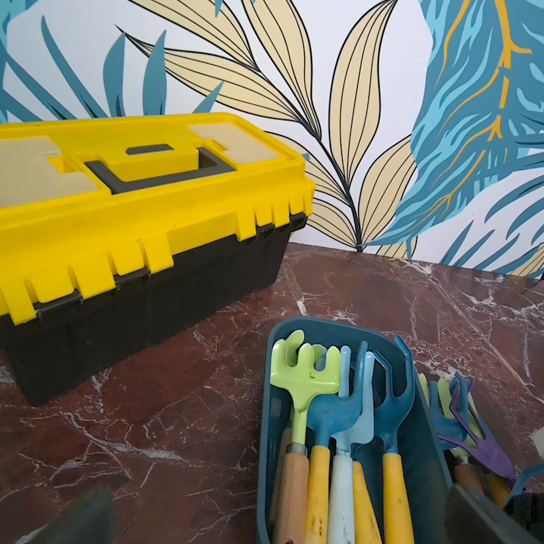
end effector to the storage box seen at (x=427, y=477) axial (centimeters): 15.4
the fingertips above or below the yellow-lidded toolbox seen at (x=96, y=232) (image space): below
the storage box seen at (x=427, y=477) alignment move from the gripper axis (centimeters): 13.4 to the right, 18.6 down
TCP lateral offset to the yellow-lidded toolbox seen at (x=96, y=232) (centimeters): 13.3 to the left
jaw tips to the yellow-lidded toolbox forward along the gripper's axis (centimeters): 18.9
